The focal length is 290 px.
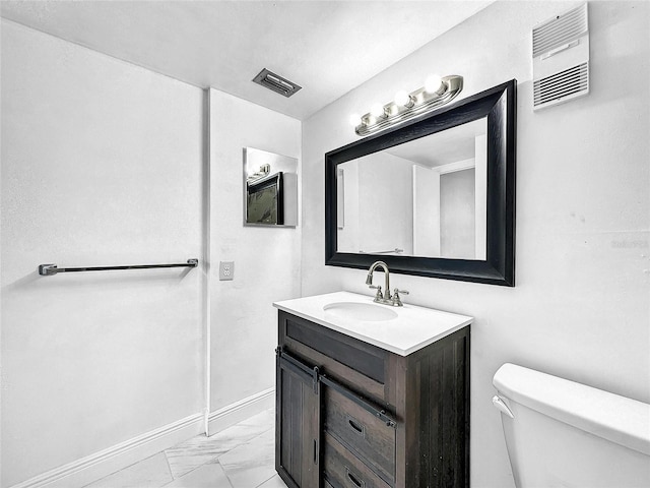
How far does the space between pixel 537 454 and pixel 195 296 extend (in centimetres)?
174

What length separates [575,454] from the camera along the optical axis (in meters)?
0.75

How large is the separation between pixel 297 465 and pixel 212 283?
1072 millimetres

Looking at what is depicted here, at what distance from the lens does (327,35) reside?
1322 millimetres

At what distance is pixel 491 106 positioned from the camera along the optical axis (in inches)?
44.5

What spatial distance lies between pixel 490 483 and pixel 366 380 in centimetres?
69

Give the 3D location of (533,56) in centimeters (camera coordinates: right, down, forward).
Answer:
(74, -66, 101)

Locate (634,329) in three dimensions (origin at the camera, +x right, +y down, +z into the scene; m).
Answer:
(0.91, 0.25, 0.84)

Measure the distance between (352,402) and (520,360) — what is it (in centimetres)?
64

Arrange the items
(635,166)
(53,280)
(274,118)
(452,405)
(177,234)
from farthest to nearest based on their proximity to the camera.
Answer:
(274,118) > (177,234) > (53,280) > (452,405) > (635,166)

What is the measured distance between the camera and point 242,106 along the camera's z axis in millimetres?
1907

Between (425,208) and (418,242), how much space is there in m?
0.17

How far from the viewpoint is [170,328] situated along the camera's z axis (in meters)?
1.69

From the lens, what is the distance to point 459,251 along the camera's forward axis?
48.9 inches

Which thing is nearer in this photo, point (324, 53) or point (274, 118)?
point (324, 53)

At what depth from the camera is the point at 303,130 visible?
2.21 metres

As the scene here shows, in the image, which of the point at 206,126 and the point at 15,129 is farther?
the point at 206,126

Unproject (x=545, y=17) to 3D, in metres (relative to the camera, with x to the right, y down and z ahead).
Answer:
(0.78, -0.79, 1.00)

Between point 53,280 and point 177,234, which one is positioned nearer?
point 53,280

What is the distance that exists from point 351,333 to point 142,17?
1585 millimetres

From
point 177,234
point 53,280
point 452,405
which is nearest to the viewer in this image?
point 452,405

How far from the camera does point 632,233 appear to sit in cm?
84

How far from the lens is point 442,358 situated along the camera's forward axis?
105 centimetres
